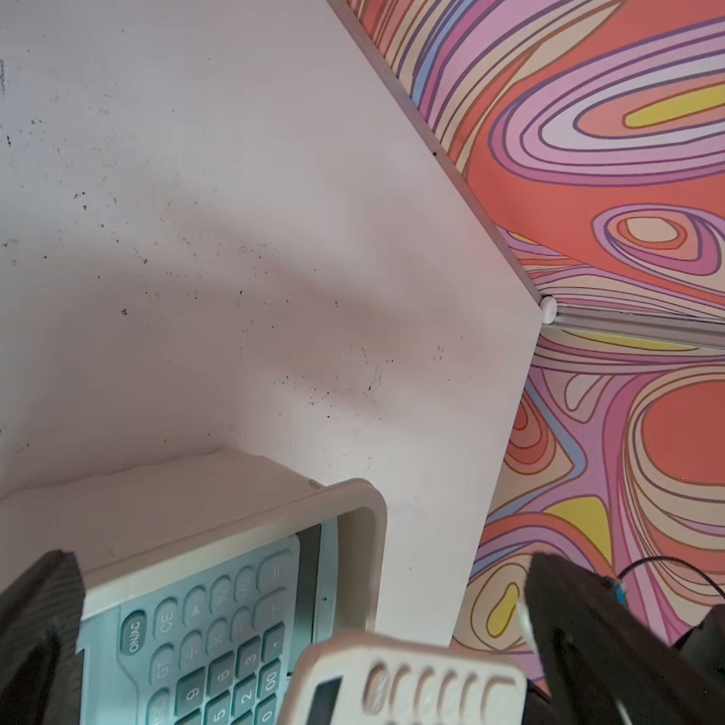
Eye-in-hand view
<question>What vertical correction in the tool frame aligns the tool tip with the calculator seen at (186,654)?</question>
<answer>Down: 12.8cm.</answer>
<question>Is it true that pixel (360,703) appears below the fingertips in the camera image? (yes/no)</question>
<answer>Yes.</answer>
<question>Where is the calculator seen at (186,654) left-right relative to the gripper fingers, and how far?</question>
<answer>Left: 6.6cm.</answer>
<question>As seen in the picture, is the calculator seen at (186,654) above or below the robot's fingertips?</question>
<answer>Below.</answer>
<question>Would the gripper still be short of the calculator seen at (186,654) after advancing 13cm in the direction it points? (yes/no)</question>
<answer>No.</answer>
